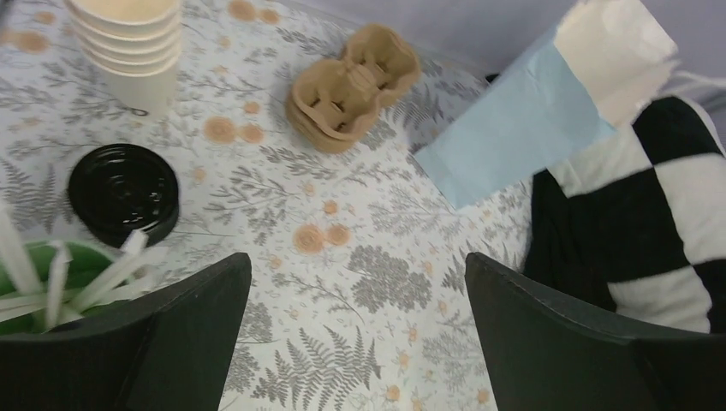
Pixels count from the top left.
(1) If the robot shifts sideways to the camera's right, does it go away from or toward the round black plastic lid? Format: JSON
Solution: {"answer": "away from"}
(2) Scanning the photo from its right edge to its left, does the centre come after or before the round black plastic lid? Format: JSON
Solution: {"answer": "before"}
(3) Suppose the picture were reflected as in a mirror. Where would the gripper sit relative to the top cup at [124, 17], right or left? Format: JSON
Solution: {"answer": "left"}
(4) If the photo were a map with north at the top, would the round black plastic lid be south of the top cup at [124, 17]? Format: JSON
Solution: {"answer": "yes"}
